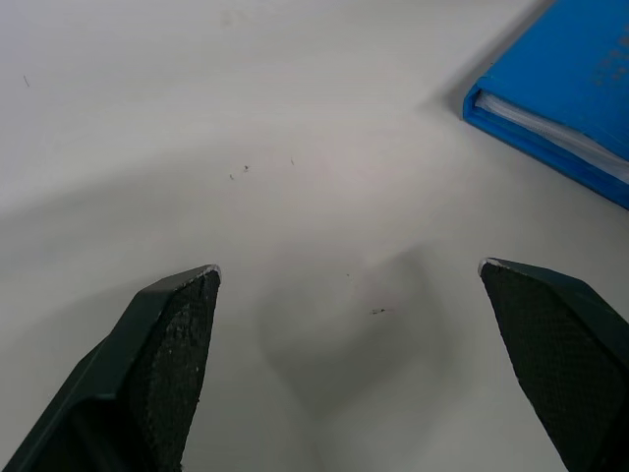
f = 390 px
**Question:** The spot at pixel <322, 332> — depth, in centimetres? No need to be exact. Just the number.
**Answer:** 12

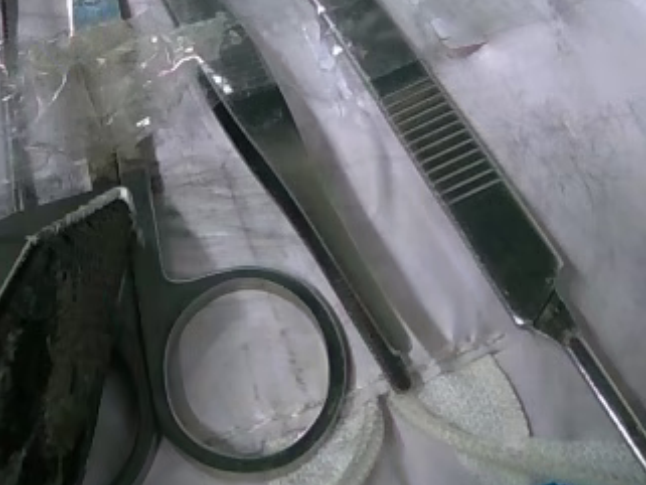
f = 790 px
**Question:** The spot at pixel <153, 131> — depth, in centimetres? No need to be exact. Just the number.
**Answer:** 12

